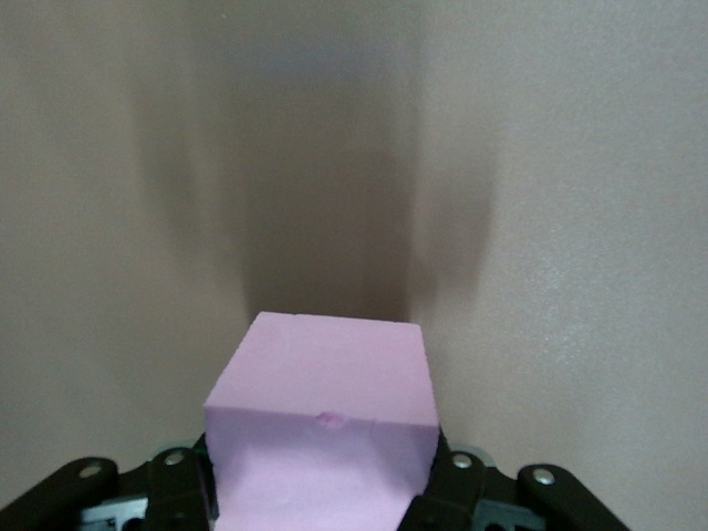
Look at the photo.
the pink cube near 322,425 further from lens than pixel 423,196 No.
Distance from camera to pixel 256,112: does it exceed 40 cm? No.
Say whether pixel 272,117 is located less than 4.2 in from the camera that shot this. No.
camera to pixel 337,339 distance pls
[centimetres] The camera is separated from pixel 337,339 by 14.8 cm.
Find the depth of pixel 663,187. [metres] Pixel 663,187 appears at a camera distance of 0.148 m.
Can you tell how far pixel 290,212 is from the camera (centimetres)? Pixel 290,212 lies at roughly 18.0 cm from the camera.
